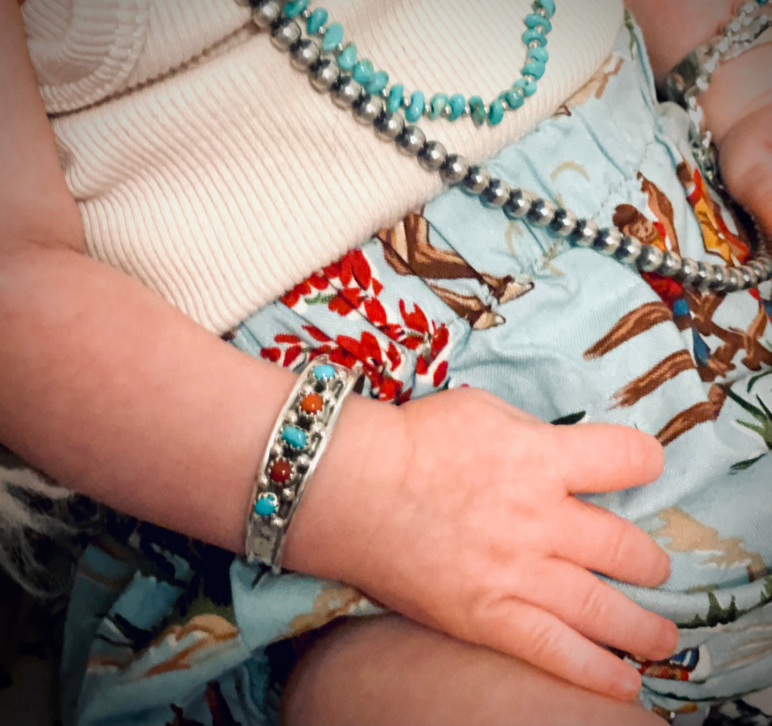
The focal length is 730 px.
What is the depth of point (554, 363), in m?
0.153
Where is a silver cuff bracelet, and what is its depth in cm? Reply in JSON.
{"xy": [294, 456], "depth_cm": 13.5}
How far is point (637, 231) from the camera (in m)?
0.167
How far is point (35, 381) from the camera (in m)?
0.134
